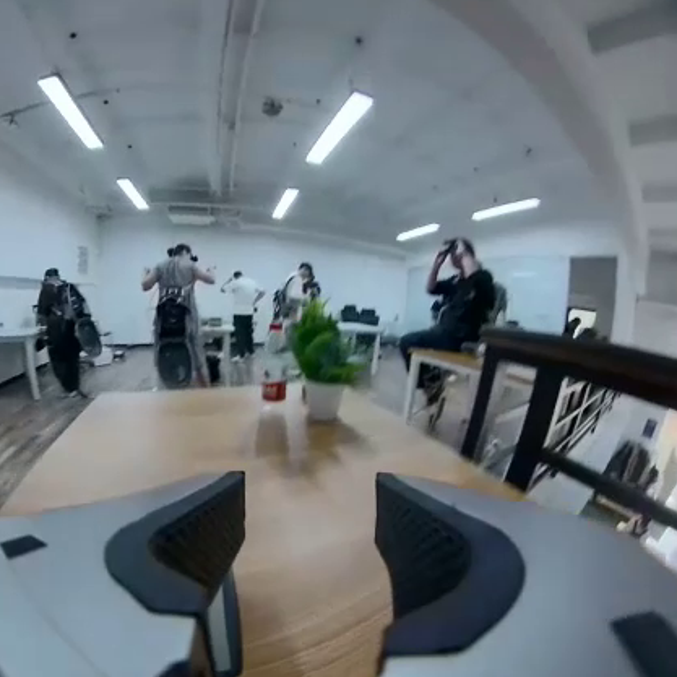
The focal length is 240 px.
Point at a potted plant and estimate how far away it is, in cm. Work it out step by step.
Pixel: (319, 346)
Opposite edges: (310, 302), (338, 407)
Span in the image = √((338 - 310)² + (407 - 302)²) = 109 px
True span ≈ 25.6 cm
Distance from the camera = focal length × true span / span in the image = 240 × 25.6 / 109 = 56.4 cm
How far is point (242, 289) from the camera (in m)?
4.276
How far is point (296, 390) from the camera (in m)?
0.767
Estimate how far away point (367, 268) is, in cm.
672.5
